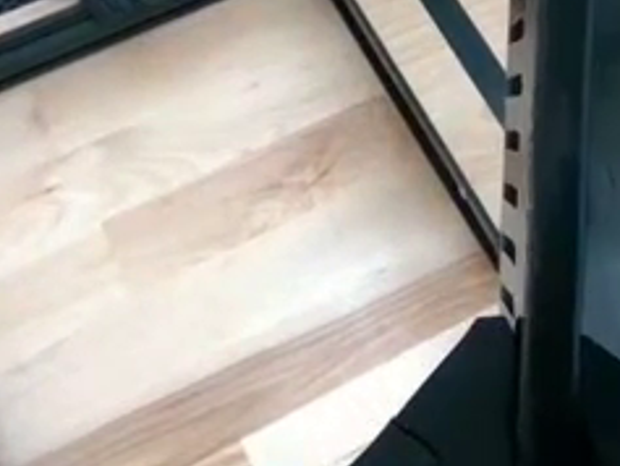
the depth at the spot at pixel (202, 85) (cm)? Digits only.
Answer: 47.7
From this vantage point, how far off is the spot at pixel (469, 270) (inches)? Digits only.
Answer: 17.0
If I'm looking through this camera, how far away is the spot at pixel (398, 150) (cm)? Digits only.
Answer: 45.6
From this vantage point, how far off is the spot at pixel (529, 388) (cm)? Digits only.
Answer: 7.8
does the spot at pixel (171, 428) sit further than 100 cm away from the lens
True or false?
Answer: False.
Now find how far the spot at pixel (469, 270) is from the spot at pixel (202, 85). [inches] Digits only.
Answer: 7.0
